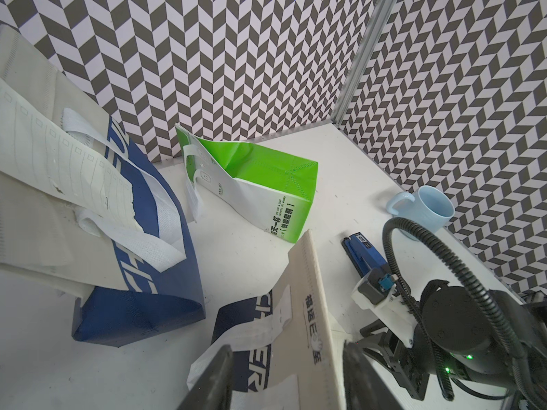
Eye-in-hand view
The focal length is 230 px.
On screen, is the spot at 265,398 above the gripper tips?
no
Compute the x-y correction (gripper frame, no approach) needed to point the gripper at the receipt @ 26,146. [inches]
left: 6.3, up: 2.4
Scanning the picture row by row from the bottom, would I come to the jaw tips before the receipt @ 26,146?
yes
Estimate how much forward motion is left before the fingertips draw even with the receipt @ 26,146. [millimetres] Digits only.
89
